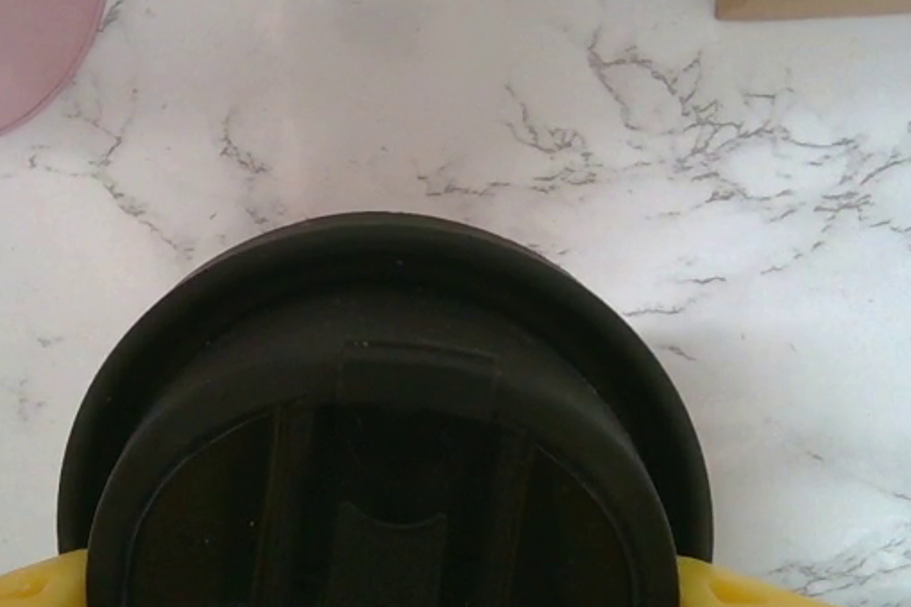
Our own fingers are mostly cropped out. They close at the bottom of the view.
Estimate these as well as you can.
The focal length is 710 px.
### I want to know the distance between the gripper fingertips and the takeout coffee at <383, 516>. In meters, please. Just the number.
0.019

